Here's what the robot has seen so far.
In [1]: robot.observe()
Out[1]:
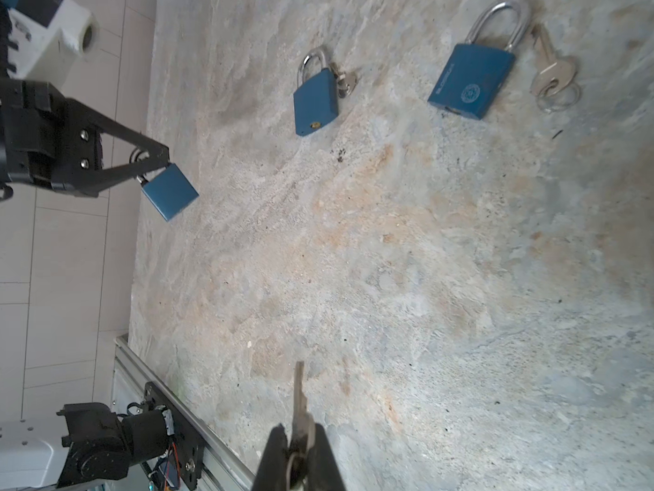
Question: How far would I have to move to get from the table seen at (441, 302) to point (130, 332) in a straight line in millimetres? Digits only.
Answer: 629

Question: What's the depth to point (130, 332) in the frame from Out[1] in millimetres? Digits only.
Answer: 603

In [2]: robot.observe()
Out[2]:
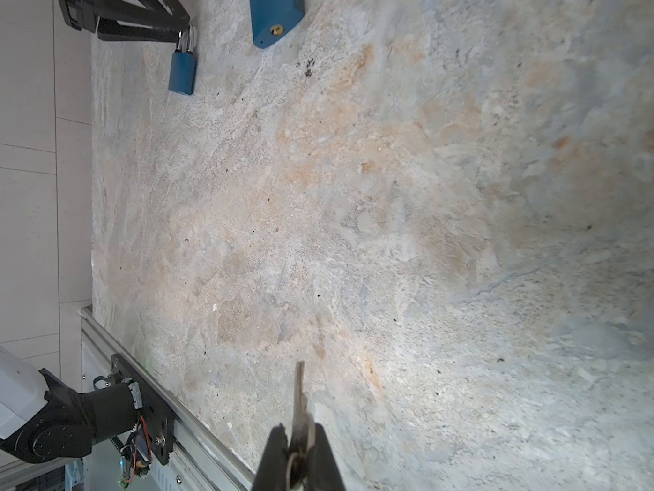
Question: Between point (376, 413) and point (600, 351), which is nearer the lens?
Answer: point (600, 351)

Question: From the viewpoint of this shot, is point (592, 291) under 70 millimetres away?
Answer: No.

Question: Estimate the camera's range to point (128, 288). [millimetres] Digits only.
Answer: 446

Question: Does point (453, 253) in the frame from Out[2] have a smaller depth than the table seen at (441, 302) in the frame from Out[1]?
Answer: Yes.

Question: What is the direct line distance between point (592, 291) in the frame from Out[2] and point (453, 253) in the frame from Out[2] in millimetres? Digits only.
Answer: 55

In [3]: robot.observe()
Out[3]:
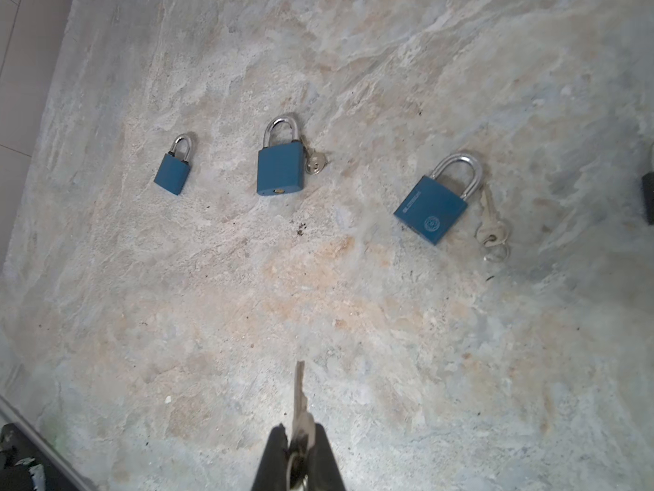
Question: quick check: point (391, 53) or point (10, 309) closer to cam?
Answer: point (391, 53)

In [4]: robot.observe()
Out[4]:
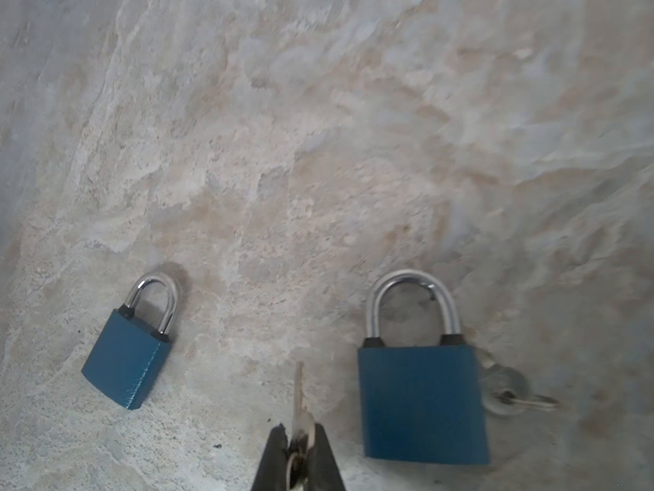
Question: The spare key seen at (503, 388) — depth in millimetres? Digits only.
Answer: 134

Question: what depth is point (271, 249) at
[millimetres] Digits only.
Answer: 165

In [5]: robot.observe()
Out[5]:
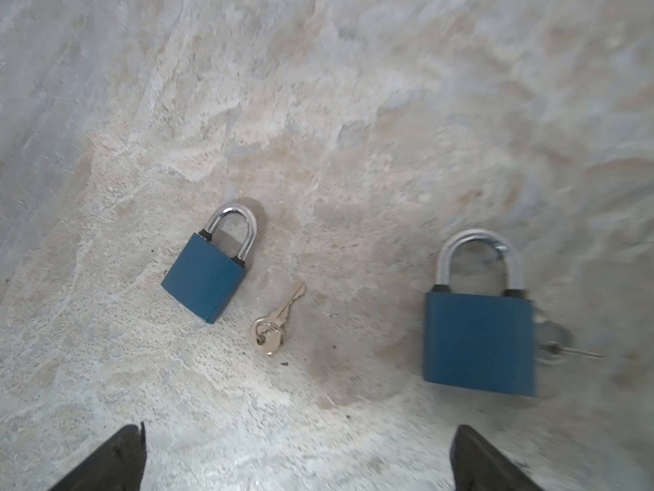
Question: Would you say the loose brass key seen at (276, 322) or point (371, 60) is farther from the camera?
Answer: point (371, 60)

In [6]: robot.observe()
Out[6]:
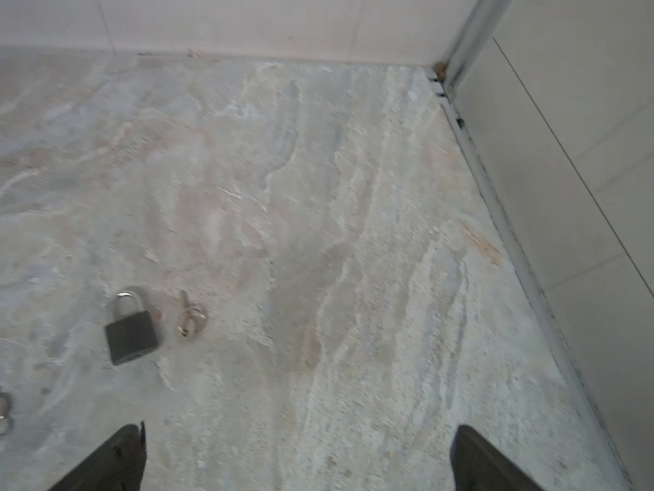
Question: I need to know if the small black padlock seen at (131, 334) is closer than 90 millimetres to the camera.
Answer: No.

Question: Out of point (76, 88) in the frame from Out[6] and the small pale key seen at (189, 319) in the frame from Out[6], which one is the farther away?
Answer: point (76, 88) in the frame from Out[6]

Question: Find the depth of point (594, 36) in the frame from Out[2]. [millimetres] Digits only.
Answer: 146

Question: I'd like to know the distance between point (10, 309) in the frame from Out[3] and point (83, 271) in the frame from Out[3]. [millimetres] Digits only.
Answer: 184

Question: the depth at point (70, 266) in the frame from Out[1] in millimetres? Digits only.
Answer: 586

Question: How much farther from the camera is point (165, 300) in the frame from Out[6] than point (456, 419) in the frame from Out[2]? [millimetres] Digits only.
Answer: 68

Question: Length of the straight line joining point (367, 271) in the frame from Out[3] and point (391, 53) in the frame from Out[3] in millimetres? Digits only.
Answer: 177

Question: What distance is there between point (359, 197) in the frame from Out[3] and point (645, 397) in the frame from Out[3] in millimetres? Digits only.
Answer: 209

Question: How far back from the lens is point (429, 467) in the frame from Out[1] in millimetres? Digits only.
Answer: 219

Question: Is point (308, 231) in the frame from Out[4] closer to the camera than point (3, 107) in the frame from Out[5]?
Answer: Yes.

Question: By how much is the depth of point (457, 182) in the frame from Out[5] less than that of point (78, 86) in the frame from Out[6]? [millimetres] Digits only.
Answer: 143

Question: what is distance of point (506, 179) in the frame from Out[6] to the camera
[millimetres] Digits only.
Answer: 430

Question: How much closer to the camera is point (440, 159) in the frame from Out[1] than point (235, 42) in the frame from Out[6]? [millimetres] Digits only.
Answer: 180

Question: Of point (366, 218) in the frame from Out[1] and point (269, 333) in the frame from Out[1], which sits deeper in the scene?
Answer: point (269, 333) in the frame from Out[1]

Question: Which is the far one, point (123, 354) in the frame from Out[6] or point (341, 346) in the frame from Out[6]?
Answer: point (341, 346) in the frame from Out[6]

